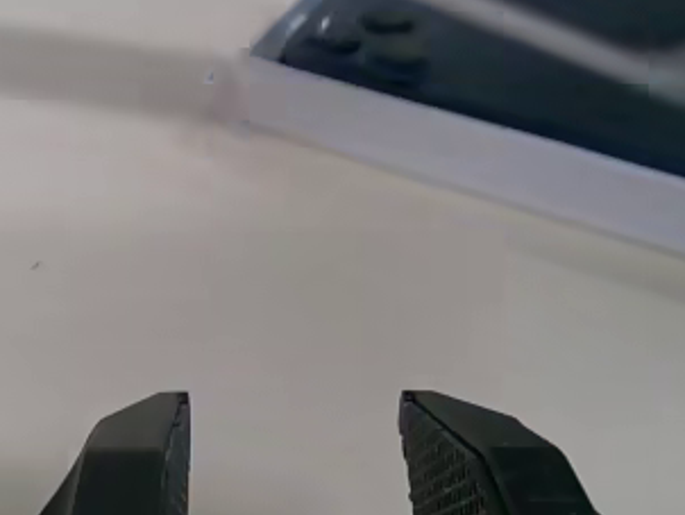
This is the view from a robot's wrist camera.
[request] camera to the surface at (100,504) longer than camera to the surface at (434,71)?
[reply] no
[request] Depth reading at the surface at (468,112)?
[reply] 22.1 cm
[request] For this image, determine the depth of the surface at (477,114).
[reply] 22.1 cm
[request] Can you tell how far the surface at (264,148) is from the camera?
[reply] 23.9 cm
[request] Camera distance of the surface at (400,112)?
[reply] 22.5 cm
